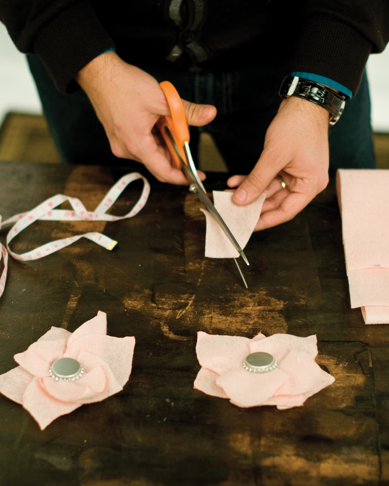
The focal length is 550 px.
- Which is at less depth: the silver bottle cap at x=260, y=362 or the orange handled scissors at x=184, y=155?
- the silver bottle cap
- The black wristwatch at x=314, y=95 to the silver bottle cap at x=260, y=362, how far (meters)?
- 0.287 meters
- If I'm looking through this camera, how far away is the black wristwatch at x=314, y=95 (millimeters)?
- 579 millimeters
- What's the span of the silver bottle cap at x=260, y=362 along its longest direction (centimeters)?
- 2.9 centimeters
